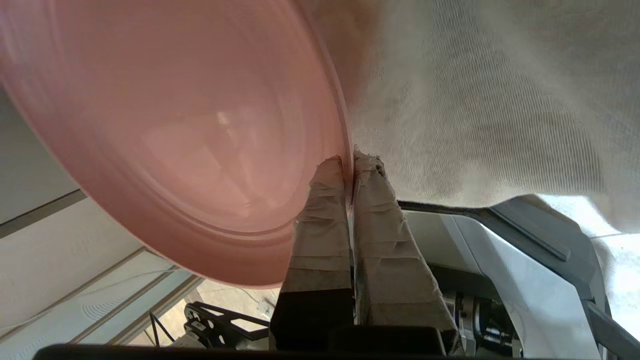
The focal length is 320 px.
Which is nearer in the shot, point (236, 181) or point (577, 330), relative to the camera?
point (236, 181)

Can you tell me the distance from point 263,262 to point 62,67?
6.13 inches

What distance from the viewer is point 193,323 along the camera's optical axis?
60.6 cm

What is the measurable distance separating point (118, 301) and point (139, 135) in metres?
1.522

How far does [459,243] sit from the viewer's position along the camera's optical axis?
1.410 feet

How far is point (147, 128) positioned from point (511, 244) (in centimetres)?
40.5

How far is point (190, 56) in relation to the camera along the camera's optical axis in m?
0.167

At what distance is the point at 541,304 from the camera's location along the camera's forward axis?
409 mm

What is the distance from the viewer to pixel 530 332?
1.428 feet

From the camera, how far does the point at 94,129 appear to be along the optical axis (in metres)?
0.194

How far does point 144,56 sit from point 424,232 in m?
0.403

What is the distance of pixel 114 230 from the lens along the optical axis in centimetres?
161.3

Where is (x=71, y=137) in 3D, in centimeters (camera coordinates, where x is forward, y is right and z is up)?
(18.9, -14.9, 2.7)

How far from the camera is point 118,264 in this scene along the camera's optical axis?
161.6 cm

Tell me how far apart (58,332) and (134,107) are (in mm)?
1613

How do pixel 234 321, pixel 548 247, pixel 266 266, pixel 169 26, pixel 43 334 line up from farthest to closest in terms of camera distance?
pixel 43 334, pixel 234 321, pixel 548 247, pixel 266 266, pixel 169 26

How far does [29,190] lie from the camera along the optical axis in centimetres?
41.6

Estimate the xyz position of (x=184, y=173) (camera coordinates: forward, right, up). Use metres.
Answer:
(0.211, -0.091, 0.005)

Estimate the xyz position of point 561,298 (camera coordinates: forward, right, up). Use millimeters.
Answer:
(395, 298, -145)

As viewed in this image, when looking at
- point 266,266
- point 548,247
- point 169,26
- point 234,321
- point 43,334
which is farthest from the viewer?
point 43,334

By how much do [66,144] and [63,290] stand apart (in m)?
1.731

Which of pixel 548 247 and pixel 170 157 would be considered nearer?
pixel 170 157

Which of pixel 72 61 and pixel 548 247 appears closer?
pixel 72 61
